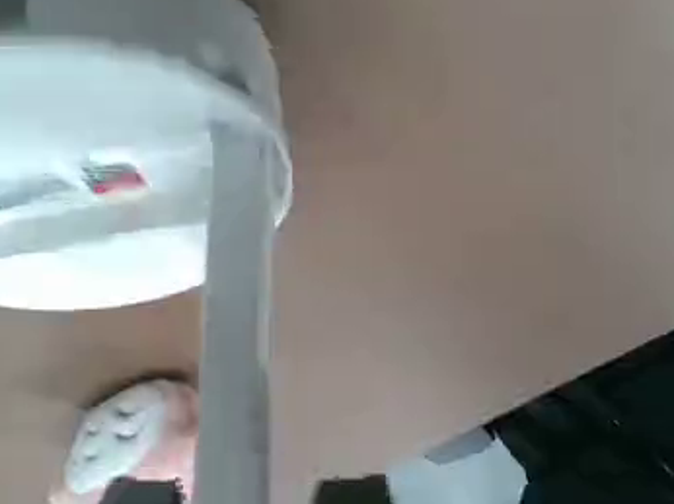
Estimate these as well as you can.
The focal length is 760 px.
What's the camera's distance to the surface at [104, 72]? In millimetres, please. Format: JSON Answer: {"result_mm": 146}
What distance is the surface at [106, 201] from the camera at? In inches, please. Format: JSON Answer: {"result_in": 7.3}
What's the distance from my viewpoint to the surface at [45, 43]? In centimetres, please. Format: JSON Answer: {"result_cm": 13.8}
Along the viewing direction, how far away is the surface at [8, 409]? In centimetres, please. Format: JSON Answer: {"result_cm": 35.4}
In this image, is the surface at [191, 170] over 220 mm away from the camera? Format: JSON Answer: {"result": false}
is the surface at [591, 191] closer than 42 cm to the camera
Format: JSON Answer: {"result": true}
